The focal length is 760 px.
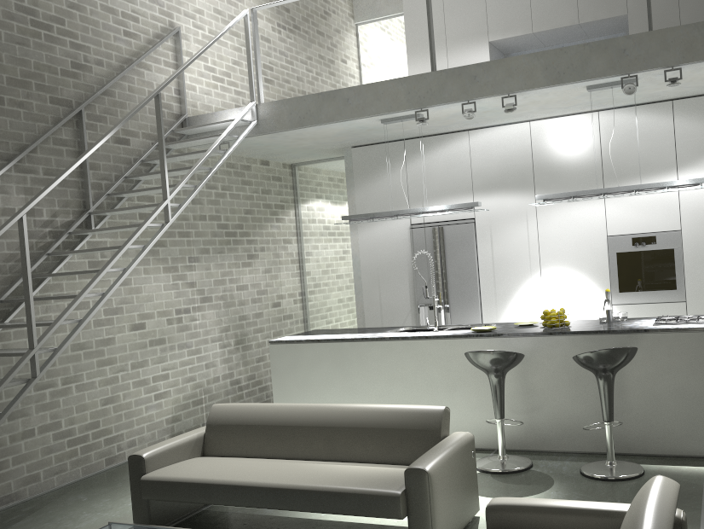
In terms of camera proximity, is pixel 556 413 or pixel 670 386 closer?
pixel 670 386

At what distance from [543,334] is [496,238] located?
2.24 metres

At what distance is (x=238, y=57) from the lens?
29.6 feet

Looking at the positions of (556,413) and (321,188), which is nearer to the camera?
(556,413)

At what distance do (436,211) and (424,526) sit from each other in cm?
357

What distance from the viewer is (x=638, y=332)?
568 centimetres

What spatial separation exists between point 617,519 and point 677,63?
409cm

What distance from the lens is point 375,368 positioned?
21.9ft

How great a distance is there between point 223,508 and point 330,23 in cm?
793

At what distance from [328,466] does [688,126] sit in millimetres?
4947

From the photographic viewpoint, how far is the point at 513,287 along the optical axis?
802 cm

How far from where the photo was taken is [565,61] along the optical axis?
625cm

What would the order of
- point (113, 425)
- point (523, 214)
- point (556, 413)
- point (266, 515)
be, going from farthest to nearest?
point (523, 214) → point (113, 425) → point (556, 413) → point (266, 515)

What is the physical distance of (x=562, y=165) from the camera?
305 inches

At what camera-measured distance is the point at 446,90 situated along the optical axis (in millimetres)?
6718

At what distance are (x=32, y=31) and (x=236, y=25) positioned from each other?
10.1 ft

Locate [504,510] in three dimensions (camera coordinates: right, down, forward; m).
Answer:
(0.67, 1.09, 3.30)

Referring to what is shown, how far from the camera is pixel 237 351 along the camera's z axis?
338 inches

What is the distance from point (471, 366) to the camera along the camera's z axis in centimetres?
629

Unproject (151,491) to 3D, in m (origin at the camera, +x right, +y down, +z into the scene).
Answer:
(-1.26, 1.42, 4.76)

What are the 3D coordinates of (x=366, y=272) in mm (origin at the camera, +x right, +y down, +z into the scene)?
(165, 95, 8803)

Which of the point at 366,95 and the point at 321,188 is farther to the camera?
the point at 321,188

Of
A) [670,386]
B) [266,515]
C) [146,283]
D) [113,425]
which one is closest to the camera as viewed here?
[266,515]
